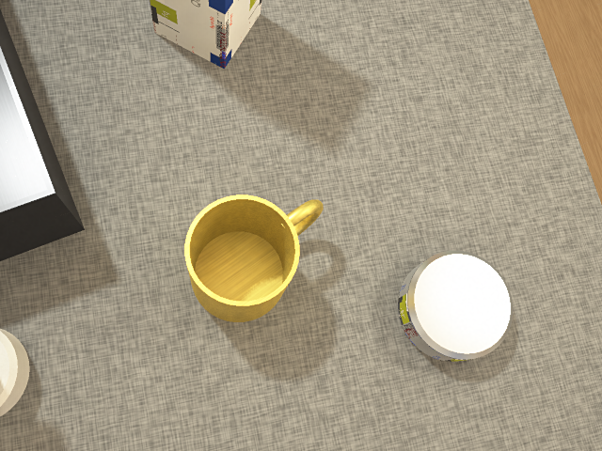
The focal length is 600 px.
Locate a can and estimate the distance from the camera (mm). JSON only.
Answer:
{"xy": [455, 306], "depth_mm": 459}

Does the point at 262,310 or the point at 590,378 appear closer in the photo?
the point at 262,310

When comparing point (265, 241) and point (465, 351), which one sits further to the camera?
point (265, 241)

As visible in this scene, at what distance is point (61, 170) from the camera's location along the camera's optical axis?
0.48m

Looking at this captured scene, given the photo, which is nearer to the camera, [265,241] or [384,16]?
[265,241]

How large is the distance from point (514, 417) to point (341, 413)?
14.0cm

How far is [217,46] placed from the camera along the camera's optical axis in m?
0.50

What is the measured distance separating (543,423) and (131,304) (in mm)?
339

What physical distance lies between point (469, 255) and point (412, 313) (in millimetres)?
68

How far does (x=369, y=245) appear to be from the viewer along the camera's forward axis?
1.643 ft

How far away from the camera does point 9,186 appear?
0.47 m

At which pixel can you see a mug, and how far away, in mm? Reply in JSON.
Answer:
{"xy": [245, 255], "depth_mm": 481}

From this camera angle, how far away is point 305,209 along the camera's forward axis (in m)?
0.42

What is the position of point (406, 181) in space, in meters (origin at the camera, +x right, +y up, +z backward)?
(0.092, 0.038, -0.522)

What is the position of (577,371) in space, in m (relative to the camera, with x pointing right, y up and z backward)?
(0.227, -0.120, -0.494)

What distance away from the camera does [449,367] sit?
1.578 ft

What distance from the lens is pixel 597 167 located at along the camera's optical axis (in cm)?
136.7

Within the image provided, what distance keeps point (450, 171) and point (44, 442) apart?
388 mm

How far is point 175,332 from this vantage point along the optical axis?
46.1 cm
